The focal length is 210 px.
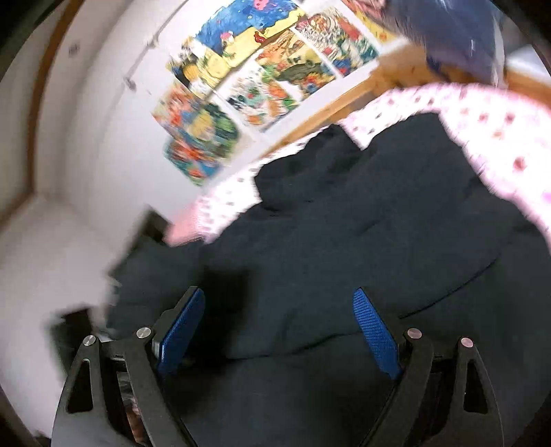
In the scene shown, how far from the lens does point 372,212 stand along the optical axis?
231 mm

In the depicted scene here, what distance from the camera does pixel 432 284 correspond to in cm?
12.8

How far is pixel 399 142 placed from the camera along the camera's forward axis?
0.808 ft

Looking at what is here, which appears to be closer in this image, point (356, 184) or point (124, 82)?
point (356, 184)

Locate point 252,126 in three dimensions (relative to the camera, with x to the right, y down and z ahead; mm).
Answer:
(-127, -551, 1010)

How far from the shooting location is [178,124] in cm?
101.5

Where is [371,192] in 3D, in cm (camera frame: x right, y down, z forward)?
(12.2, -4.9, 25.1)

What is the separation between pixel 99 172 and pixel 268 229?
67.14 inches

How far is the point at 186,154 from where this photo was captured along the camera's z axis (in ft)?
3.74

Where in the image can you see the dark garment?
[344, 224]

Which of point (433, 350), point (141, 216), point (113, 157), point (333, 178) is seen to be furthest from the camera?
point (141, 216)

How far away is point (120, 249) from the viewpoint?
1.77m

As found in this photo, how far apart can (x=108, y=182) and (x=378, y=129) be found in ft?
5.90

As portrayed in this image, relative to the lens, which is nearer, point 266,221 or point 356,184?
point 356,184

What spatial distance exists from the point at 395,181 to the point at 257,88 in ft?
3.12

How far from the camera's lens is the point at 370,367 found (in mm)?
117

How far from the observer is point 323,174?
0.35 meters

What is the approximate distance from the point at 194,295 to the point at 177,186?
138.0cm
